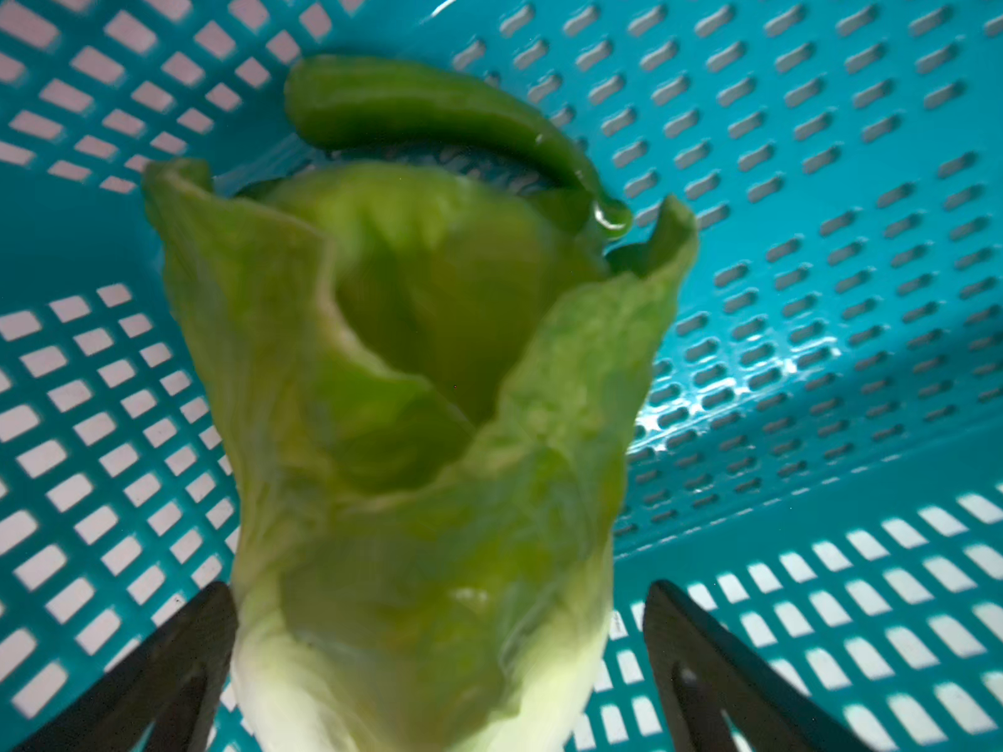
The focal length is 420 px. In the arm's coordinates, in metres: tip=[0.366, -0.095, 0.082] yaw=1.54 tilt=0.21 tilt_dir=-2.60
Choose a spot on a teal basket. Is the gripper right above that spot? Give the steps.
Teal basket: at (835, 458)
Where the gripper would land: (457, 453)
Offset right in the image ≈ 0.133 m
Offset up in the image ≈ 0.005 m
Image right, in the arm's axes = (cos(yaw), sin(yaw)) = (cos(1.54), sin(1.54)) = (0.031, 1.000)
Image up, in the arm's axes = (-sin(yaw), cos(yaw)) = (-1.000, 0.031)
Move = offset right × image right + offset up × image up = 0.133 × (0.031, 1.000) + 0.005 × (-1.000, 0.031) = (-0.001, 0.133) m
Goal = tip + move = (0.366, -0.095) + (-0.001, 0.133) = (0.365, 0.038) m
Distance to move = √((-0.001)² + 0.133²) = 0.133 m
Lined up (within 0.02 m)? 0.133 ≥ 0.02, so no
